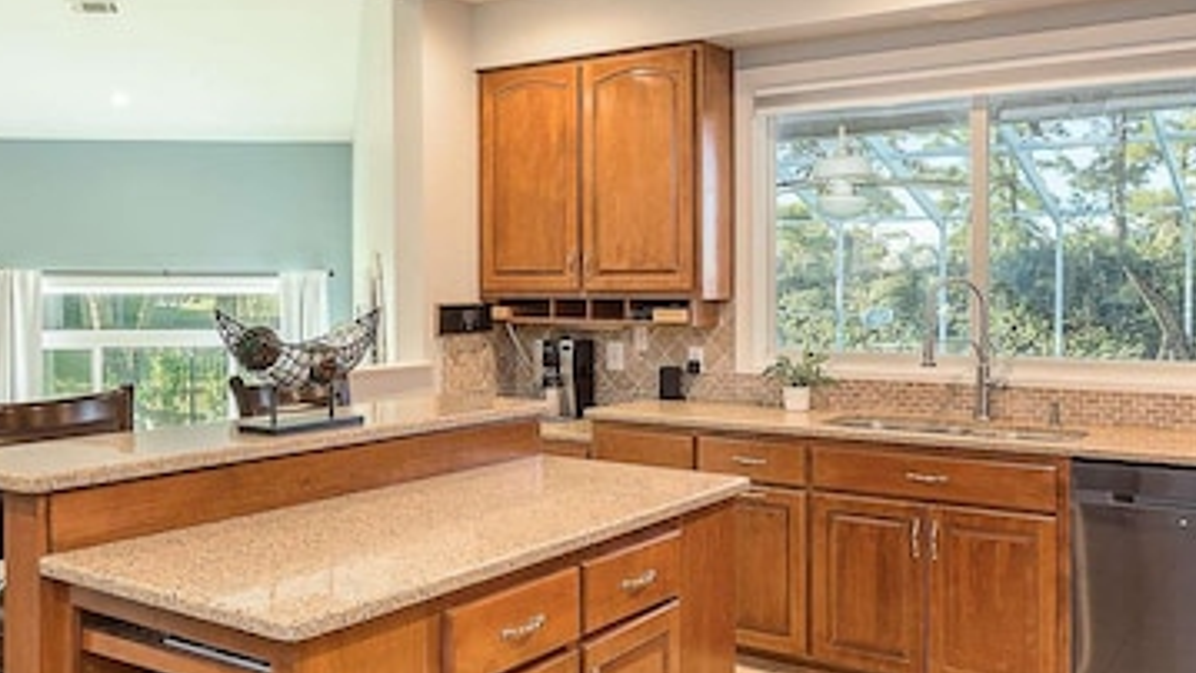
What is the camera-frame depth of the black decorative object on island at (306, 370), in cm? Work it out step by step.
Edge pixels: (215, 328), (379, 328)
True span across the view ≈ 35.6 cm
Span in pixels = 379 - 215 = 164 px
Focal length ≈ 1160 px
Distance from the camera = focal length × true span / span in pixels = 1160 × 35.6 / 164 = 251.8 cm
